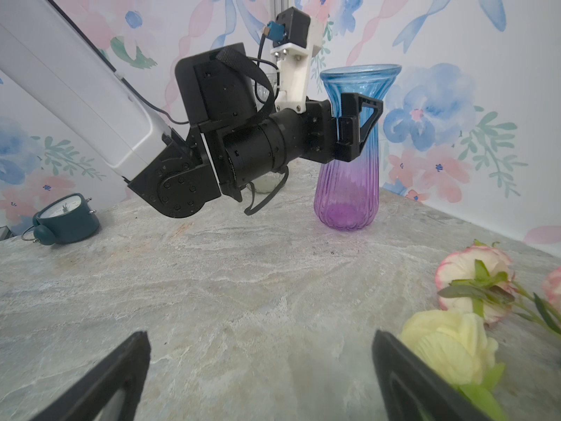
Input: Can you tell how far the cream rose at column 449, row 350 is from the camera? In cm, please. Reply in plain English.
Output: The cream rose at column 449, row 350 is at a depth of 20.8 cm.
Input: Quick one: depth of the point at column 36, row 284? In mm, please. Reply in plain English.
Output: The range from the camera to the point at column 36, row 284 is 323 mm.
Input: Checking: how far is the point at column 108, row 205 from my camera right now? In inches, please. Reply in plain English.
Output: The point at column 108, row 205 appears at a camera distance of 21.7 in.
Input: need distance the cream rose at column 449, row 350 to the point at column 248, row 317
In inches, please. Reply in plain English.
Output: The straight-line distance between the cream rose at column 449, row 350 and the point at column 248, row 317 is 7.5 in.
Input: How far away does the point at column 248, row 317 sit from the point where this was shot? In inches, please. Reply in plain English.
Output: Along the camera's viewing axis, the point at column 248, row 317 is 10.9 in out.
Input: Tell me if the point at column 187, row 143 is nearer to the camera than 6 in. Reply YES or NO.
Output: NO
